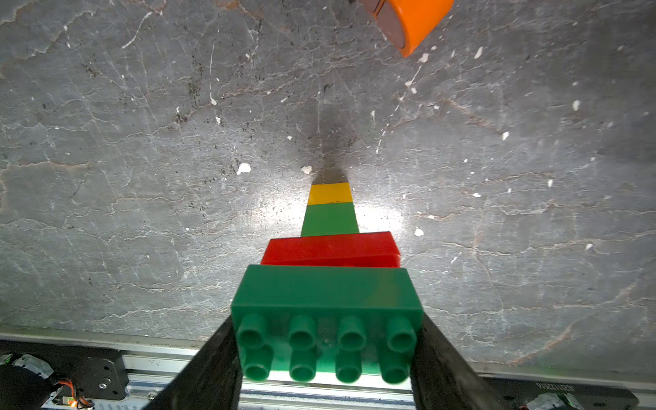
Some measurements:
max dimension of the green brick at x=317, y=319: 6 cm.
